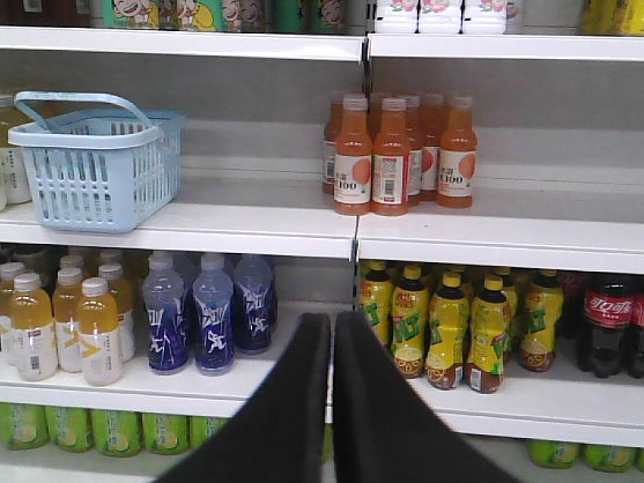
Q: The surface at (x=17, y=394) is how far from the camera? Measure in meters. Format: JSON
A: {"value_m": 1.016}
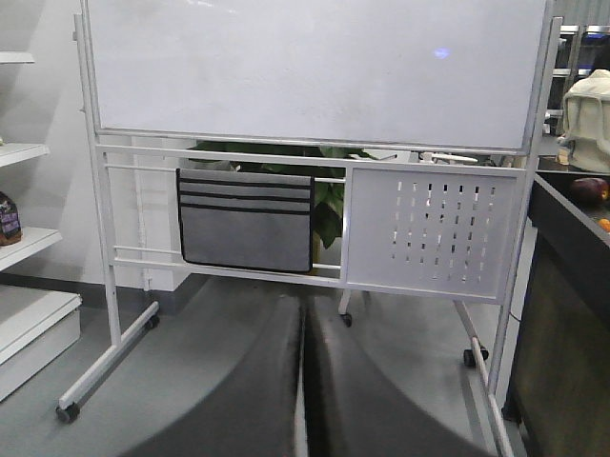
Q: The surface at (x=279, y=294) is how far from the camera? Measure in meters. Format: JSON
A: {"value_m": 2.170}
